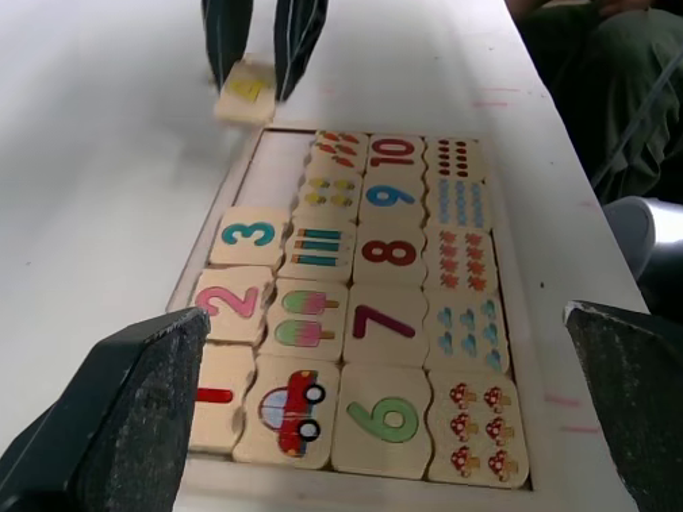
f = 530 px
* **the spot at column 19, row 89 depth (from camera) (inches):** 12.5
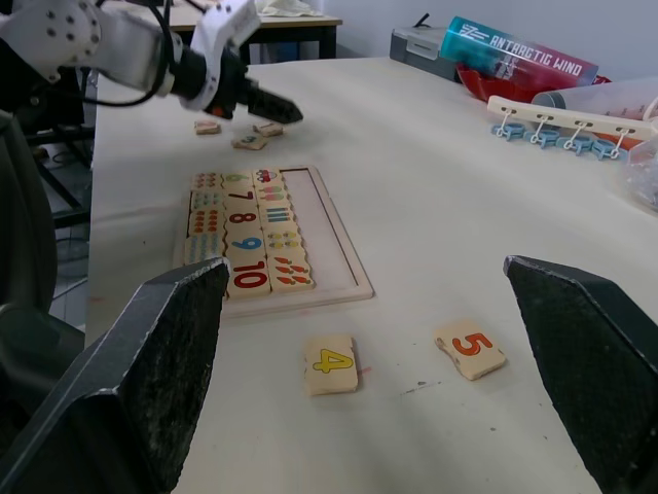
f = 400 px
* **the spot at column 478, row 143 depth (from camera) (inches):** 18.8
